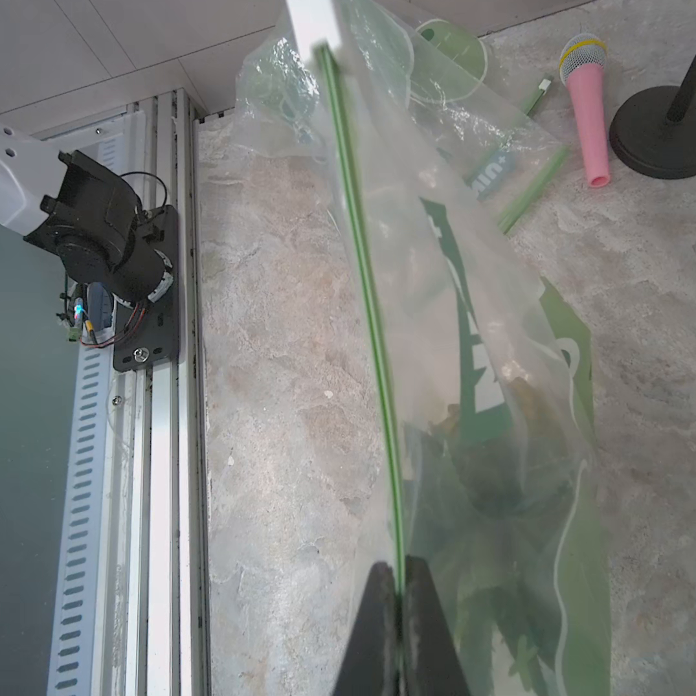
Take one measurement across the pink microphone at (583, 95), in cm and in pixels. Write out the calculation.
Real size ≈ 17.3 cm
Edge pixels: (582, 34), (585, 179)
Size in pixels = √((585 - 582)² + (179 - 34)²) = 145 px
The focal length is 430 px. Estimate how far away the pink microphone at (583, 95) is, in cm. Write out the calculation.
Distance = focal length · real size / size in pixels = 430 · 17.3 / 145 = 51.3 cm
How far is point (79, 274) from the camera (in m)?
0.43
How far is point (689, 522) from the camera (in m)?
0.35
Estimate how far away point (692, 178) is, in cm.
47.1
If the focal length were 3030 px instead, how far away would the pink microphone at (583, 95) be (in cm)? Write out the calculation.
Distance = focal length · real size / size in pixels = 3030 · 17.3 / 145 = 361.5 cm
